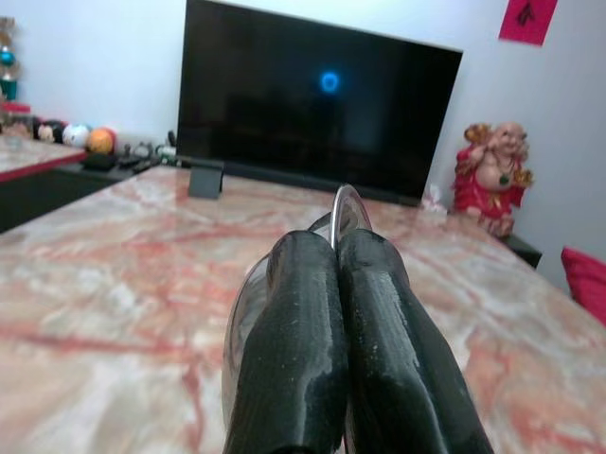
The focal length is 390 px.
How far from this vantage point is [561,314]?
583 mm

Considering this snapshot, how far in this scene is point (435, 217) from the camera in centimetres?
98.9

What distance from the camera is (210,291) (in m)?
0.471

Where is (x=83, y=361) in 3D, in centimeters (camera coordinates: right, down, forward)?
(-19.0, 11.6, 33.1)

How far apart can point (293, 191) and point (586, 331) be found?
26.79 inches

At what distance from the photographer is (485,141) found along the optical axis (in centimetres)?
151.6

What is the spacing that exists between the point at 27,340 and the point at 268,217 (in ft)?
1.578

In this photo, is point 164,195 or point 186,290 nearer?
point 186,290

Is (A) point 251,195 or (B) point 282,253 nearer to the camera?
(B) point 282,253

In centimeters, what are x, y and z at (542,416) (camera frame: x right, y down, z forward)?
(22.3, 17.9, 36.0)

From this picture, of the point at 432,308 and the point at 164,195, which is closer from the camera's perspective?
the point at 432,308

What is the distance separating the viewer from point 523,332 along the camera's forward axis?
20.14 inches

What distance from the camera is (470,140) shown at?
1.553m

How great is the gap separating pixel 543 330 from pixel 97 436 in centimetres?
53.6

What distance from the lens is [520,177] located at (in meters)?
1.518

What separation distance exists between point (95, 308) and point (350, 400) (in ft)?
1.354

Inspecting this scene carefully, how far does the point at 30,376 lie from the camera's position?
0.306m

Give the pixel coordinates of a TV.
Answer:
(313, 104)
